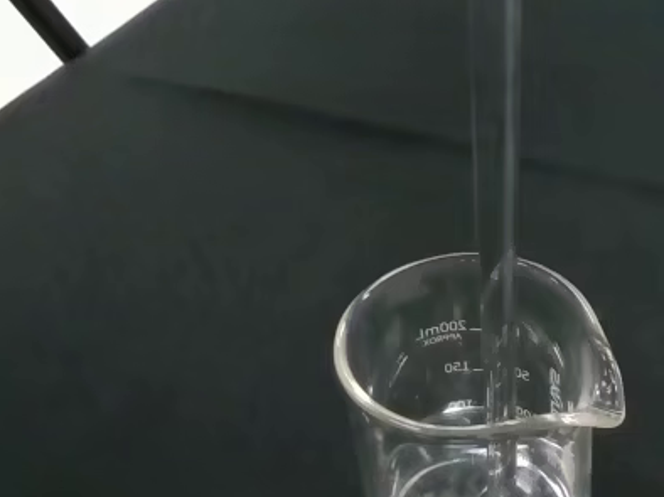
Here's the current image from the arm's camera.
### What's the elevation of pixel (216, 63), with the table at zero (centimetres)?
0.0

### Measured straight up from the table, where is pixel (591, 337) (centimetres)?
9.4

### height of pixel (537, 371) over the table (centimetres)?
6.0

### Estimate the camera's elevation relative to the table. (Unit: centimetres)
27.8

